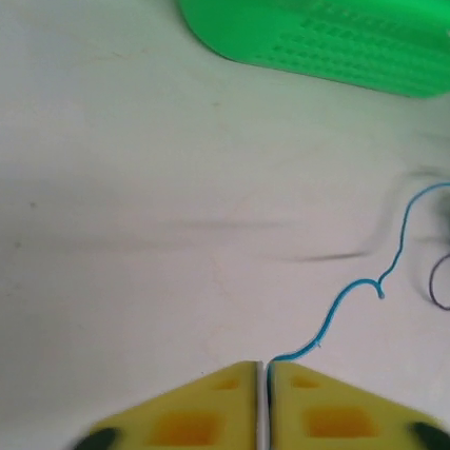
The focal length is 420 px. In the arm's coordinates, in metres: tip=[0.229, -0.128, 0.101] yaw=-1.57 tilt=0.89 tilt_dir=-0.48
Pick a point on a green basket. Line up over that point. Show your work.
Green basket: pixel (292, 25)
Spot straight below the gripper: (158, 374)
Offset right in the image ≈ 0.033 m
Offset up in the image ≈ 0.140 m
Image right, in the arm's axes = (cos(yaw), sin(yaw)) = (cos(-1.57), sin(-1.57)) = (0.001, -1.000)
Image up, in the arm's axes = (-sin(yaw), cos(yaw)) = (1.000, 0.001)
Move = offset right · image right + offset up · image up = 0.033 · (0.001, -1.000) + 0.140 · (1.000, 0.001) = (0.140, -0.033) m
New position = tip + move = (0.229, -0.128) + (0.140, -0.033) = (0.369, -0.161) m
Distance to move = √(0.140² + (-0.033)²) = 0.144 m
Already lined up (within 0.02 m)? 0.144 ≥ 0.02, so no
